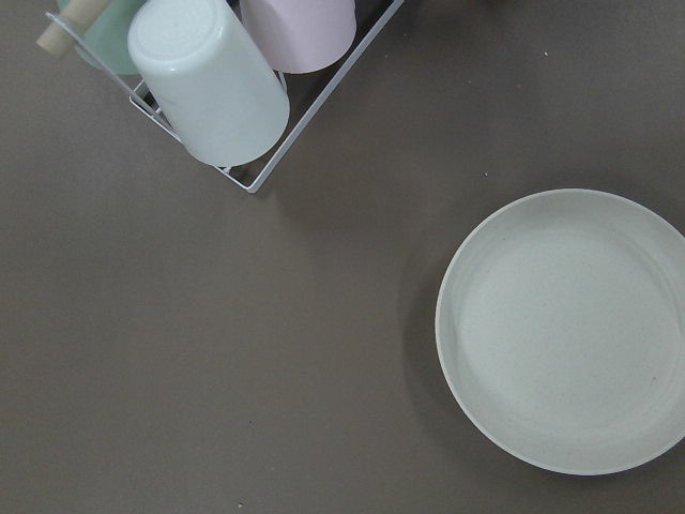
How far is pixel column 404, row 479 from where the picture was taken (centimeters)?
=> ~37.3cm
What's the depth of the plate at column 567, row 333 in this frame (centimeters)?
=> ~37.4cm
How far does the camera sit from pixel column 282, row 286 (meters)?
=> ~0.397m
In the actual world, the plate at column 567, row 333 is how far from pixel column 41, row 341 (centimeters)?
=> ~41.8cm
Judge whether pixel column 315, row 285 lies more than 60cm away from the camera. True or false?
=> false
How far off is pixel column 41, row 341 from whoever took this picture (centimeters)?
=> ~40.8cm
